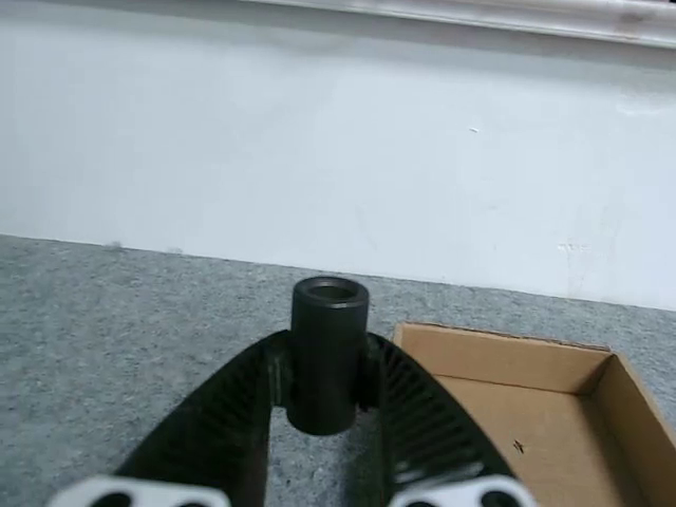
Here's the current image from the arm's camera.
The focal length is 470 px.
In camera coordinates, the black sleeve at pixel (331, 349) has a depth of 12cm.
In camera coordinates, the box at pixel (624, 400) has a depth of 30cm.
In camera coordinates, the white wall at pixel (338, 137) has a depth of 43cm.
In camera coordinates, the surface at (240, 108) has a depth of 42cm.
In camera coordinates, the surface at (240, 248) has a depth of 48cm.
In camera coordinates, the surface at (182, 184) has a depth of 46cm.
